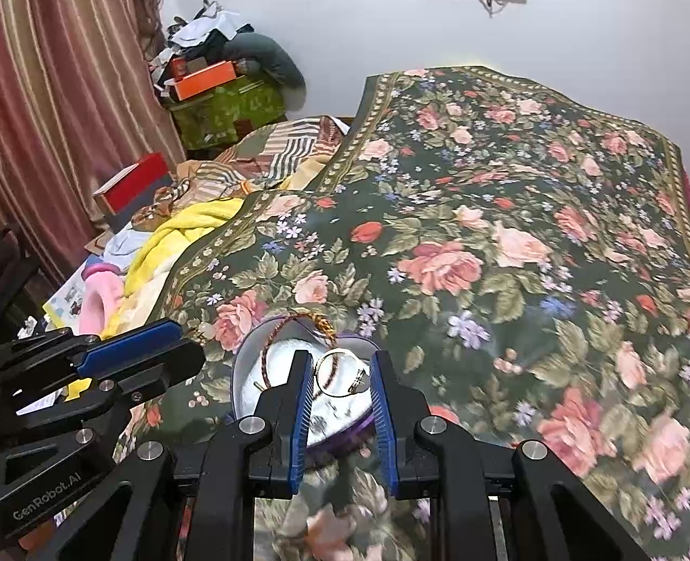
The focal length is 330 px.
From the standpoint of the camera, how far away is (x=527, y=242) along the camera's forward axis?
9.96 inches

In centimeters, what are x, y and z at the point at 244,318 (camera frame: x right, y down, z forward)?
(-8.1, 3.1, 26.2)

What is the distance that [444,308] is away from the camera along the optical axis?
0.720 ft

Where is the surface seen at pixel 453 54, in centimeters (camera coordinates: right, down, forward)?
(46.6, -95.5, 112.2)

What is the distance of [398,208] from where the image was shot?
12.53 inches

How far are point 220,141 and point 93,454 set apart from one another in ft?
5.383

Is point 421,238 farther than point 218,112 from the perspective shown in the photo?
No

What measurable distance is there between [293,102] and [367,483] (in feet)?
6.108

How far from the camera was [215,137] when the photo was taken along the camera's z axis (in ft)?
4.712

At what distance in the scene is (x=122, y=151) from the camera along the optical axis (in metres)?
1.377

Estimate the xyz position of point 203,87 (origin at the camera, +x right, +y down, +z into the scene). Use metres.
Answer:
(-0.631, -0.866, 1.218)

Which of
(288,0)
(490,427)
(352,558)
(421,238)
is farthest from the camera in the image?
(288,0)

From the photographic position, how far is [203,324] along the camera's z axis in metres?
0.269

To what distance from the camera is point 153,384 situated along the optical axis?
11.4 centimetres

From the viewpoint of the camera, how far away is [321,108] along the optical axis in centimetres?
160.7

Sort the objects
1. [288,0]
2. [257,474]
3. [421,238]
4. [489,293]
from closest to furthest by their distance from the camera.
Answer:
[257,474]
[489,293]
[421,238]
[288,0]

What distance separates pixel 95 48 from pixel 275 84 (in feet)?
3.435

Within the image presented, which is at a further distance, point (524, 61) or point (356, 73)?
point (356, 73)

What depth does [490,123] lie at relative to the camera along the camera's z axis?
565 mm

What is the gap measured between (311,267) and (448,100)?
512mm

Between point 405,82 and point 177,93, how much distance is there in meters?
1.157

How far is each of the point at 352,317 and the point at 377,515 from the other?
5.71 inches
